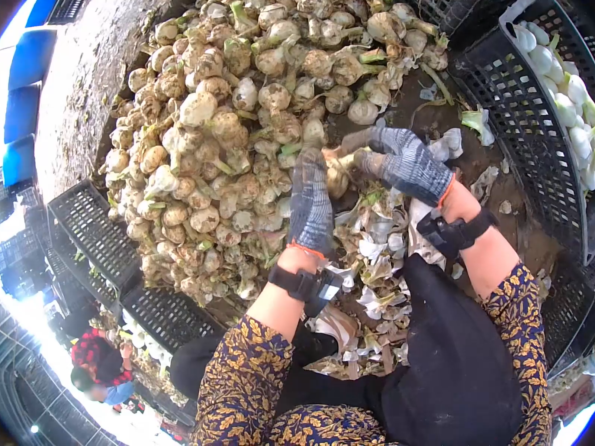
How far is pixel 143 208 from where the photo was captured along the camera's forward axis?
0.40 metres

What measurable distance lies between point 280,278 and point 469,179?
419 millimetres

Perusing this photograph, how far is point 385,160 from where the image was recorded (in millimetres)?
223

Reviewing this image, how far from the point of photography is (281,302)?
0.26 m

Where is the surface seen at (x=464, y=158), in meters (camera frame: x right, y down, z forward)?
(0.336, -0.129, 0.357)

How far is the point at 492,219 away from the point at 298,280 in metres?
0.24

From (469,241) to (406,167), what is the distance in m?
0.11

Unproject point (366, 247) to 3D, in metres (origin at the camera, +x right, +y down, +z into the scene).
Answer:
(0.138, 0.048, 0.439)

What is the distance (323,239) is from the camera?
26.8 cm

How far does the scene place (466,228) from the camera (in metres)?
0.20

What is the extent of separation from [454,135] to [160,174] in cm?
54.0

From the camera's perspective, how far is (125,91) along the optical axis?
45.0 centimetres

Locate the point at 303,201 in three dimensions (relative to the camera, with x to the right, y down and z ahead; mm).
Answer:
(7, -24, 264)

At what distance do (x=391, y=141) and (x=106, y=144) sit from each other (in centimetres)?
83.9

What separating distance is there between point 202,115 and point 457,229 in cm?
37.7

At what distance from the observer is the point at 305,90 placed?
322 millimetres

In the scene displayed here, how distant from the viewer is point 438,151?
0.35 metres

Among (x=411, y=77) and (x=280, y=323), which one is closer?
(x=280, y=323)

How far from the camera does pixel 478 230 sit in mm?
192

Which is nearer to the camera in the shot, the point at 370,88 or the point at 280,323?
the point at 280,323
